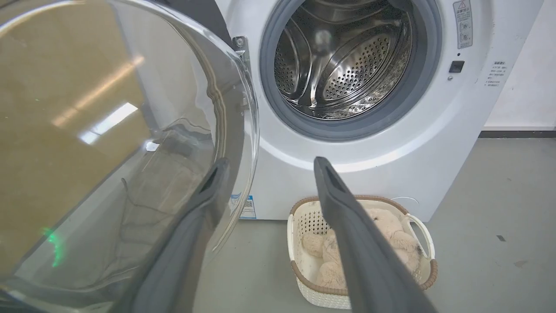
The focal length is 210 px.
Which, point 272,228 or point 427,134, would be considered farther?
point 272,228

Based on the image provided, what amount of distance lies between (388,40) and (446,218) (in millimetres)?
607

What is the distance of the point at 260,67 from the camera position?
0.42 metres

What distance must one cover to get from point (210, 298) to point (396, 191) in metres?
0.56

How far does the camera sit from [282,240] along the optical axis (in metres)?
0.65

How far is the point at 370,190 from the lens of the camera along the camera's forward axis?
569mm

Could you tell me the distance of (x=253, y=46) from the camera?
1.315 feet

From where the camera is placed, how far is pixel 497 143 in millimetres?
973

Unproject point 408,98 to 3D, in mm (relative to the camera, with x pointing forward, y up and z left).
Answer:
(436, 110, -274)

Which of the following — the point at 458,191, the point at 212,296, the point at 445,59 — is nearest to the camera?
the point at 445,59

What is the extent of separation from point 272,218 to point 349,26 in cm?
67.3

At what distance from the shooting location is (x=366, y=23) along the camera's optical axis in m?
0.67

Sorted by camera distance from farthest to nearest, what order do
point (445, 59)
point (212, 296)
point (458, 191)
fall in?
point (458, 191)
point (212, 296)
point (445, 59)

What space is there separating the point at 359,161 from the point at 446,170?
0.22 m

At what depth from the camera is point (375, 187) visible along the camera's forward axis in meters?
0.56

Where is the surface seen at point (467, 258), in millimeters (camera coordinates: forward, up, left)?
(563, -301, -532)

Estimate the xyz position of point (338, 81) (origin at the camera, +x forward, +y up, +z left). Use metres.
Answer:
(0.798, 0.261, -0.232)

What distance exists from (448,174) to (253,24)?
1.877 feet

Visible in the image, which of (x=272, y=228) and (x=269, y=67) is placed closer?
(x=269, y=67)

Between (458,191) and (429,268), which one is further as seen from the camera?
(458,191)

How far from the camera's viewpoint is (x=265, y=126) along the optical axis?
0.50m

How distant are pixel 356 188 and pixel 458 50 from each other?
1.199 feet

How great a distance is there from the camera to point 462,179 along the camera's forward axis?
31.65 inches
